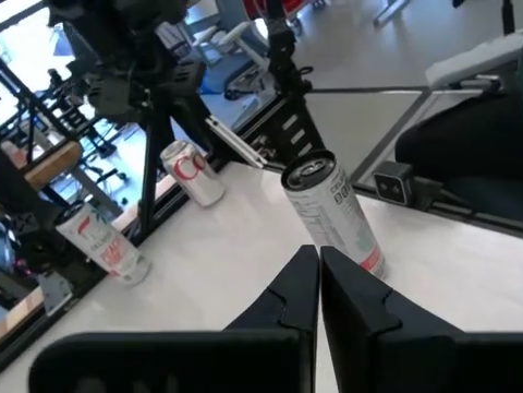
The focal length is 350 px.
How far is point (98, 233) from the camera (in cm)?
54.5
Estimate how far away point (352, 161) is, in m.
2.238
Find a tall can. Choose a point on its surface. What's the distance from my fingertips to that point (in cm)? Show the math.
Where the fingertips would meet: at (316, 261), depth ≈ 11.0 cm
Tall can: at (83, 225), depth ≈ 52.9 cm
Forward = object depth - fingertip depth = 52.9 - 11.0 = 41.9 cm
Right of the fingertips ≈ -31.3 cm
Down from the fingertips ≈ 1.9 cm
Straight-line distance = √(forward² + right² + down²) = √(41.9² + (-31.3)² + 1.9²) = 52.3 cm
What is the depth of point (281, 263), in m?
0.484
